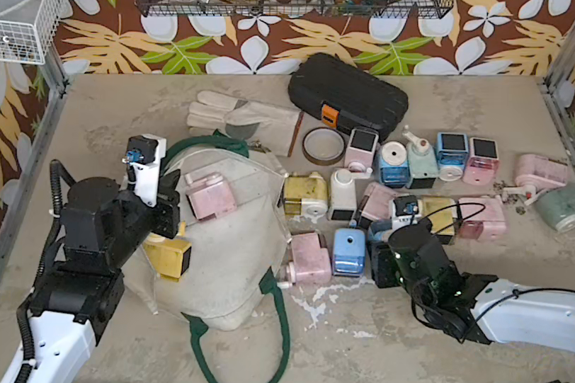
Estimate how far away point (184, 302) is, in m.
0.876
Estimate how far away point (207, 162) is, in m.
0.973
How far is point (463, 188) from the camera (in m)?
1.042
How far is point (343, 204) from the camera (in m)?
0.965
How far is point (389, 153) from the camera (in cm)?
100.3
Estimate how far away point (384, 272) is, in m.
0.823
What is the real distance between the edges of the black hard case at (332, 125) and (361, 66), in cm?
18.2
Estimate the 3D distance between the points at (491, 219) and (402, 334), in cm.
26.5
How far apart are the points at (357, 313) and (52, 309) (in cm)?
52.3
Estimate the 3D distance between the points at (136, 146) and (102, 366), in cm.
41.4
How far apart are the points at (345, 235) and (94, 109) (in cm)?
66.3
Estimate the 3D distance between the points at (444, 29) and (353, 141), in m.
0.368
